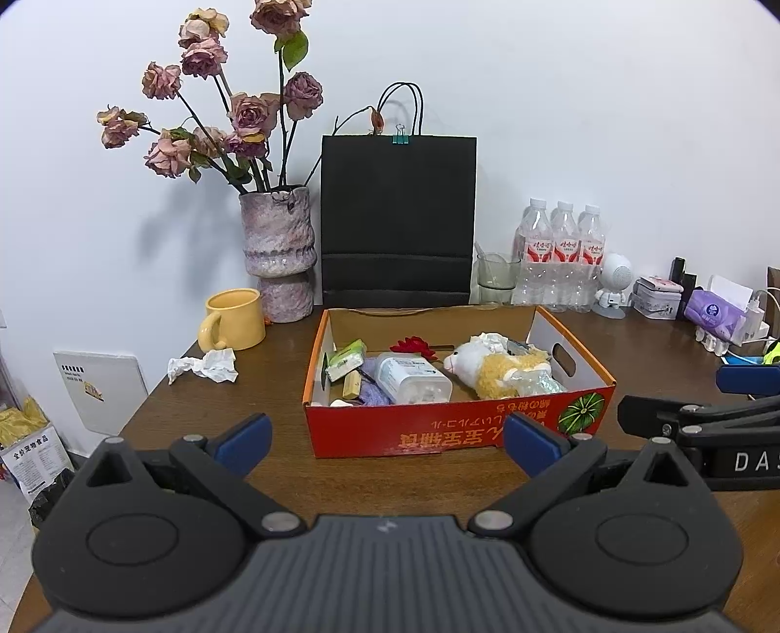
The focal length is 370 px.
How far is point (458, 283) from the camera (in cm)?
61.2
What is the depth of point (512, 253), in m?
0.713
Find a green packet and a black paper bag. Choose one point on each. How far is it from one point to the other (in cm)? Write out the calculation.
Green packet: pixel (347, 359), depth ≈ 45.0 cm
Black paper bag: pixel (396, 207), depth ≈ 57.2 cm
Difference across the image ≈ 24.3 cm
Depth difference = 57.2 − 45.0 = 12.2 cm
Total distance = √(difference across the image² + depth difference²) = √(24.3² + 12.2²) = 27.2 cm
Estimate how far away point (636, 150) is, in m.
0.596
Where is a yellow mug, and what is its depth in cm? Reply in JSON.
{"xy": [234, 324], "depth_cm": 54.1}
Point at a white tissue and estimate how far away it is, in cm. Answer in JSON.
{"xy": [215, 365], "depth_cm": 49.2}
